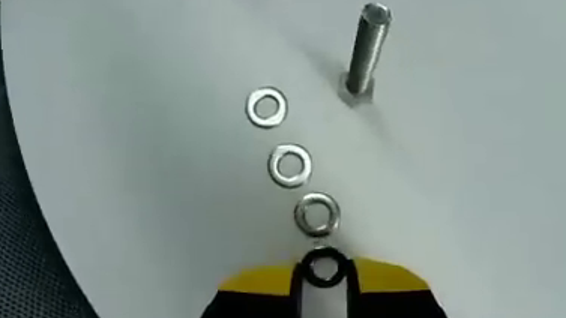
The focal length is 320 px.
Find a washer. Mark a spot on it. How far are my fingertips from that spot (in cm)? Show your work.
Where the fingertips would meet: at (340, 250), depth ≈ 12.8 cm
Washer: at (287, 150), depth ≈ 14.1 cm
Forward = object depth - fingertip depth = 14.1 - 12.8 = 1.3 cm
Right of the fingertips ≈ -2.3 cm
Down from the fingertips ≈ -4.2 cm
Straight-line distance = √(forward² + right² + down²) = √(1.3² + (-2.3)² + (-4.2)²) = 5.0 cm
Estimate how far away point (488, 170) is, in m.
0.137
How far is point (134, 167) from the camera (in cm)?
13.9
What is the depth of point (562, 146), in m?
0.139
